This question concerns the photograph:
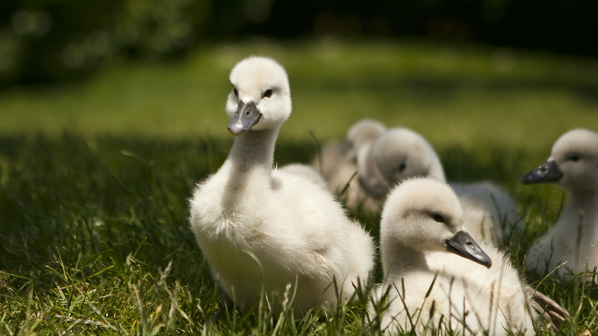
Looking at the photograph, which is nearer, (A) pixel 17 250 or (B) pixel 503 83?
(A) pixel 17 250

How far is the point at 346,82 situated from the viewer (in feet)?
46.6

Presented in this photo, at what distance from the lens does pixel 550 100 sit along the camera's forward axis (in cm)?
1261

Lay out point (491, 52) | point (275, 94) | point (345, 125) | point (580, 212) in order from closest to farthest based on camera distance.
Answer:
point (580, 212)
point (275, 94)
point (345, 125)
point (491, 52)

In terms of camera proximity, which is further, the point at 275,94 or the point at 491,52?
the point at 491,52

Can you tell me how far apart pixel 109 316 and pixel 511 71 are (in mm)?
15079

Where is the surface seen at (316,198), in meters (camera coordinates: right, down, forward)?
(0.07, 0.13, 2.58)

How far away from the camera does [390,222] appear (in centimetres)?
259

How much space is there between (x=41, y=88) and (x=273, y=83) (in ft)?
41.1

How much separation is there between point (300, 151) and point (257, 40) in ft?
50.5

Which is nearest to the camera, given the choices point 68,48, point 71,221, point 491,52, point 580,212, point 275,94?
point 580,212

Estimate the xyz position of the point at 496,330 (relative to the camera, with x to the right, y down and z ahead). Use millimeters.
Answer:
(751, 617, 2334)

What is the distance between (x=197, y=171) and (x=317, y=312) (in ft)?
6.89

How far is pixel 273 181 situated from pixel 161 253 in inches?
30.3

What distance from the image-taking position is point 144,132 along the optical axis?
787 centimetres

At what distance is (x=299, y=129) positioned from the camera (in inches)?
360

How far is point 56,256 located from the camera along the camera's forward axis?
2777 mm

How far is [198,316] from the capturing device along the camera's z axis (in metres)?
2.49

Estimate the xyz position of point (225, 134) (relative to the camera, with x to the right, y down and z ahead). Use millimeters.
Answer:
(-935, -418, 7710)

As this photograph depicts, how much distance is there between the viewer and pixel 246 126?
7.61 ft

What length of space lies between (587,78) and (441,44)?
4984mm

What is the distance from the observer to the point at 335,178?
4272 mm
